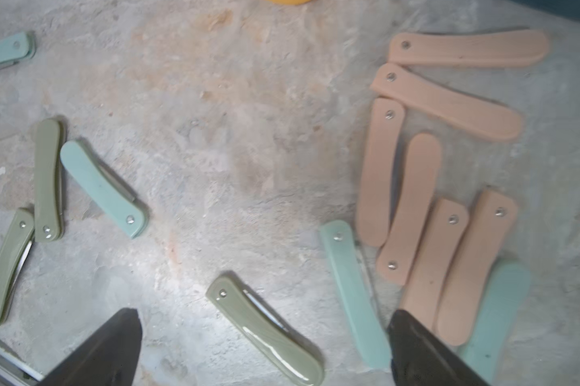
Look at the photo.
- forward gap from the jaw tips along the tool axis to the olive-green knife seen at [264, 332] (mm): 67
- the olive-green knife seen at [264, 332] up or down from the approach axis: down
